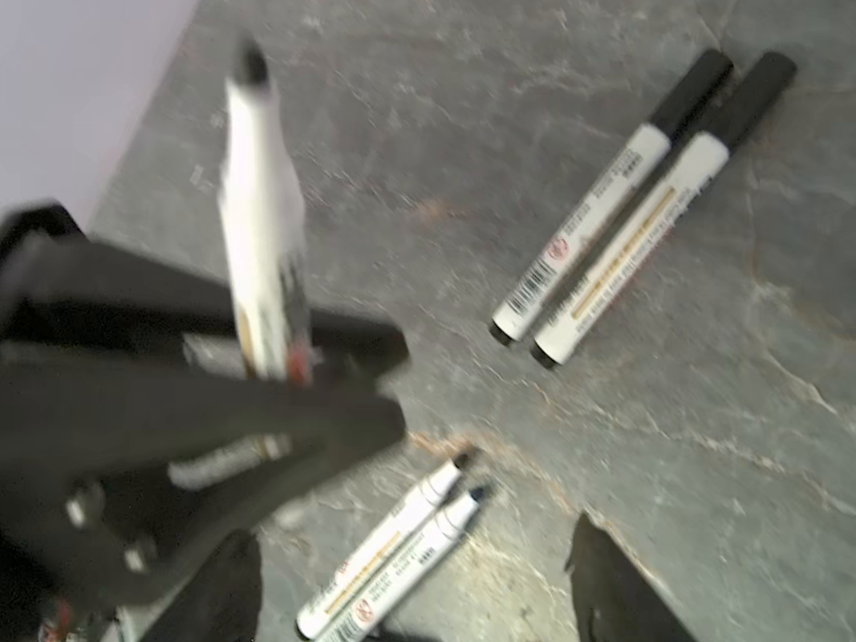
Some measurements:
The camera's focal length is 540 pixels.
Compared with the jaws, the black pen cap near (703, 77) is off to the right.
The left/right gap between the gripper fingers and the white pen near (425, 548) measures 0.6 cm right.
The along-axis distance from the fingertips to the black pen cap near (703, 77) works out to 15.0 cm.
